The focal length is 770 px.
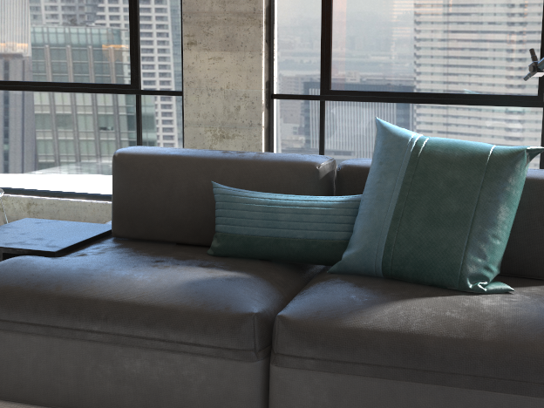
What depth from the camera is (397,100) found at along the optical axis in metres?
3.98

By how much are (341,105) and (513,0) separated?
3.34 feet

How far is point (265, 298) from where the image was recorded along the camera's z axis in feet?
7.18

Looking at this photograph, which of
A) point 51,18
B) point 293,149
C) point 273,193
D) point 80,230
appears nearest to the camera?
point 273,193

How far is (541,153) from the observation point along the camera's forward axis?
149 inches

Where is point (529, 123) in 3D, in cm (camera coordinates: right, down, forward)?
(129, -40, 379)

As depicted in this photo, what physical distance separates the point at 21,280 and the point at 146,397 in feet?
1.71

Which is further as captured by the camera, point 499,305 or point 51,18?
point 51,18

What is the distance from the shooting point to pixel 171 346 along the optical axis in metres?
2.14

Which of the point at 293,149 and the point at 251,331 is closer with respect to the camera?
the point at 251,331

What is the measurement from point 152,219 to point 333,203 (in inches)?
27.5

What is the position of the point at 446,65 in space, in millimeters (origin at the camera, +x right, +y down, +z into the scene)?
(890, -704, 3872)

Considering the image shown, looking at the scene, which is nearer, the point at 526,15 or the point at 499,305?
the point at 499,305

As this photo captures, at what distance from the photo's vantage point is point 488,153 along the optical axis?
2187 millimetres

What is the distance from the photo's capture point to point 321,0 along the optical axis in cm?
403

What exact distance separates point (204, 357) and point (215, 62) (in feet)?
7.89

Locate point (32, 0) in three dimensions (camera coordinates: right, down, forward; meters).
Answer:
(-1.39, -1.18, 4.58)

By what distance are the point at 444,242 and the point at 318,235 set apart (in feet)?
1.38

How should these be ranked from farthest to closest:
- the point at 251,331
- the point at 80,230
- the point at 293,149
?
the point at 293,149 > the point at 80,230 > the point at 251,331

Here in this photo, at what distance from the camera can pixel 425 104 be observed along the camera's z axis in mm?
3943

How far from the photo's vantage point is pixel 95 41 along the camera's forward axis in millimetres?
4502

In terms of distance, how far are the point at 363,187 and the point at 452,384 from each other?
0.80 m

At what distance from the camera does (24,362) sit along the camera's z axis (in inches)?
90.6
